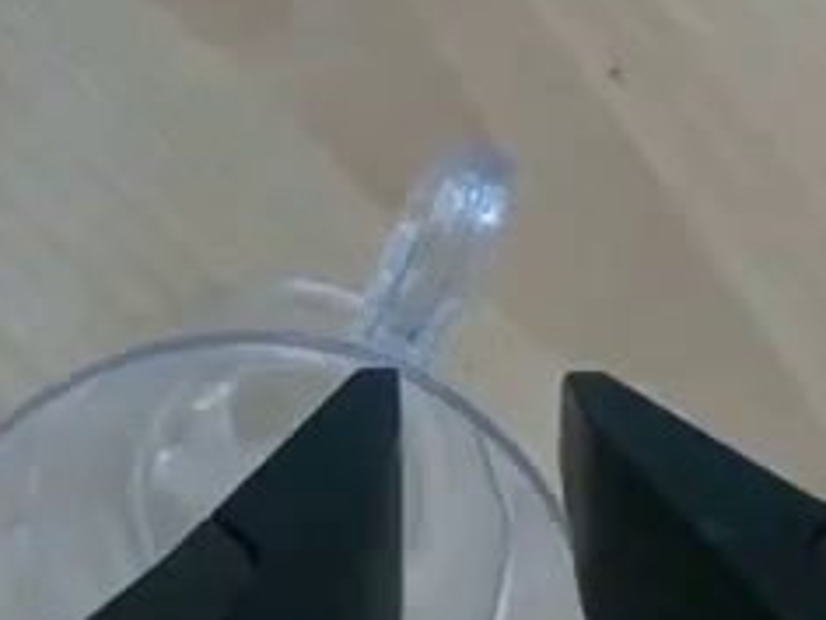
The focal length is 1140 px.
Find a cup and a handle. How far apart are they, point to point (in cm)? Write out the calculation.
Cup: at (61, 509), depth ≈ 19.3 cm
Handle: at (442, 246), depth ≈ 19.5 cm
Gap across the image ≈ 7.9 cm
Depth gap = 19.5 - 19.3 = 0.2 cm
Total distance = sqrt(gap across the image^2 + depth gap^2) = sqrt(7.9^2 + 0.2^2) = 7.9 cm
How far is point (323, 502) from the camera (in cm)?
7.6
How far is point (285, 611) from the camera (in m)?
0.062
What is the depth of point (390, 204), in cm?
19.5
